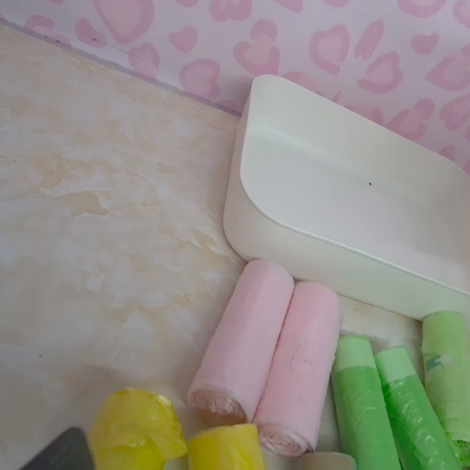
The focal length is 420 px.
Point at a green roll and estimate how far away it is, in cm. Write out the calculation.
Location: (367, 442)
Edges: (343, 449), (394, 439)
Size in pixels = √((394 - 343)² + (449 - 439)²) = 52 px
Actual size ≈ 4.0 cm
Depth = focal length · actual size / size in pixels = 420 · 4.0 / 52 = 32.3 cm
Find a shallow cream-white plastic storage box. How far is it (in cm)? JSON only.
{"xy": [367, 213], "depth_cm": 57.5}
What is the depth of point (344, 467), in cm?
29.1
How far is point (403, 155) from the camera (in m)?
0.62
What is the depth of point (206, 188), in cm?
46.7
